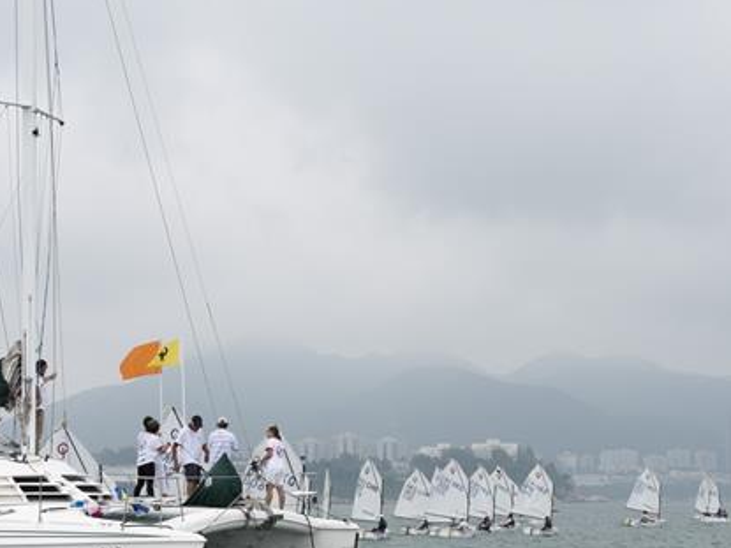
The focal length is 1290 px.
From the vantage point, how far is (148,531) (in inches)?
850

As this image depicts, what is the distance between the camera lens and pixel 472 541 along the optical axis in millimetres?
68294

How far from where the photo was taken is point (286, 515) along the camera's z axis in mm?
24082

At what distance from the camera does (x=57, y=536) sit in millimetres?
21727

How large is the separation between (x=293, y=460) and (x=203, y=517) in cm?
765

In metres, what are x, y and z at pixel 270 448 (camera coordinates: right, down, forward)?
(-1.90, 3.49, 25.67)

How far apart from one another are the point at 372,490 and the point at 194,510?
5418cm

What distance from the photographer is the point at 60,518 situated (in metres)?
22.2

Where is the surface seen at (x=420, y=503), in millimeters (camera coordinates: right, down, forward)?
(3321, 13976, 77753)

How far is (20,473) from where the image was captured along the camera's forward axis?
23.8 metres

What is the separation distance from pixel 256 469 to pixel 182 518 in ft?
9.43

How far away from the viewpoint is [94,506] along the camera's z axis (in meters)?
23.2

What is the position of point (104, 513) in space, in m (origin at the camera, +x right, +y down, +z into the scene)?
(-4.62, 4.26, 22.94)

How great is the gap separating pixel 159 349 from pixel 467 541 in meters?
45.3

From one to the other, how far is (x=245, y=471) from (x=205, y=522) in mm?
3264

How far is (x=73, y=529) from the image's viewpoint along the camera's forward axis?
856 inches

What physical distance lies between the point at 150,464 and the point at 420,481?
5419cm

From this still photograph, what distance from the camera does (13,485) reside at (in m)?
23.5
